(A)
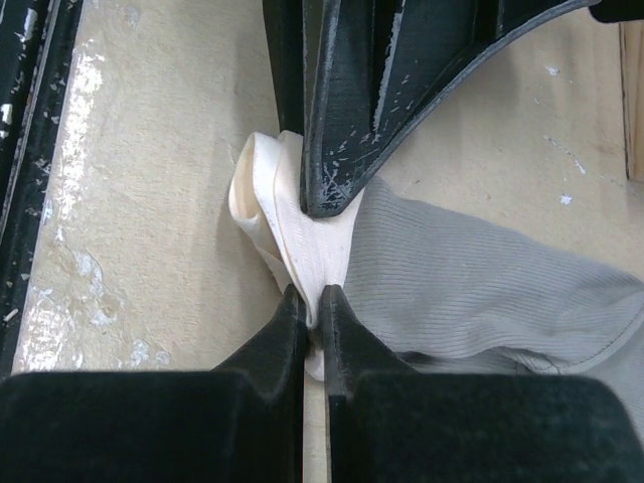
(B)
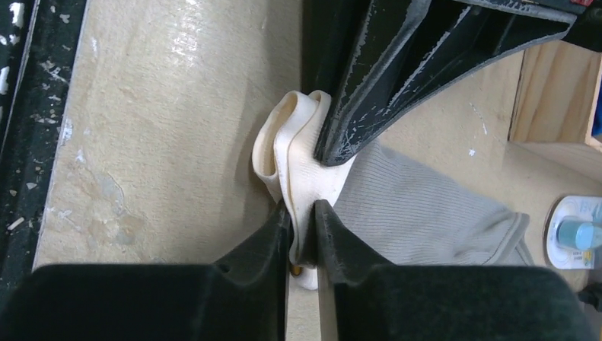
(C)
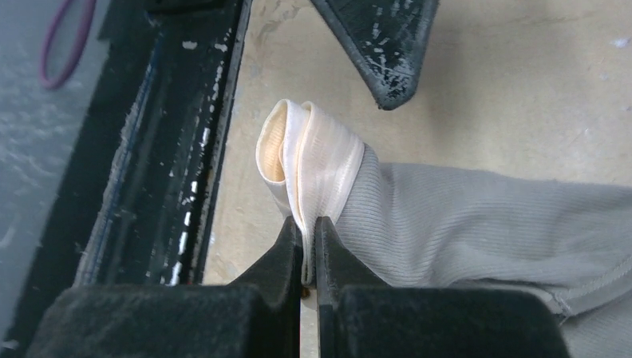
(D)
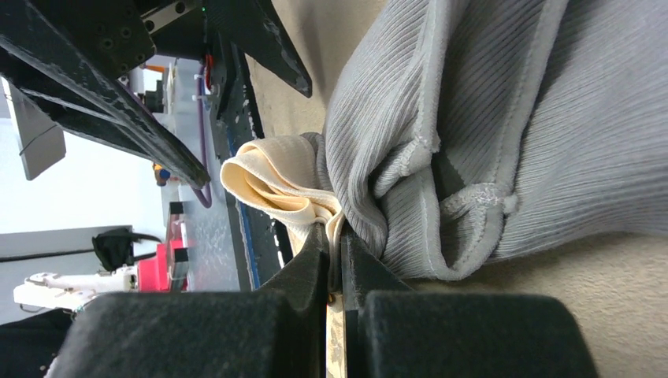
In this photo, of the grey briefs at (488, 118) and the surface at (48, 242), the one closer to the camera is the grey briefs at (488, 118).
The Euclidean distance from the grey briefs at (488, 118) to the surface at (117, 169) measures 277.4 cm.
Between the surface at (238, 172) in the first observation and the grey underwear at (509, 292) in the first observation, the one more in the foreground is the surface at (238, 172) in the first observation.
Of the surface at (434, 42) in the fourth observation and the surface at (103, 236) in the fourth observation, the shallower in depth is the surface at (434, 42) in the fourth observation.
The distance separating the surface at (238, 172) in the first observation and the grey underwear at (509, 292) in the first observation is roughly 12.6 cm.
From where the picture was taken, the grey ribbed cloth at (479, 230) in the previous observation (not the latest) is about 15.3 cm away.
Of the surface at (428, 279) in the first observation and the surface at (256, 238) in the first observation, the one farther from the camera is the surface at (428, 279) in the first observation.
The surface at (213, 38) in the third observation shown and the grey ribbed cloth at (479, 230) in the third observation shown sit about 22.8 cm from each other.
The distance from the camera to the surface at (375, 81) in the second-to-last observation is 11.7 cm.
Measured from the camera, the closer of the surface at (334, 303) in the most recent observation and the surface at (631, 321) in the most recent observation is the surface at (631, 321) in the most recent observation.
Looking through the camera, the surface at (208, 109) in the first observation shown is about 17.7 cm away.
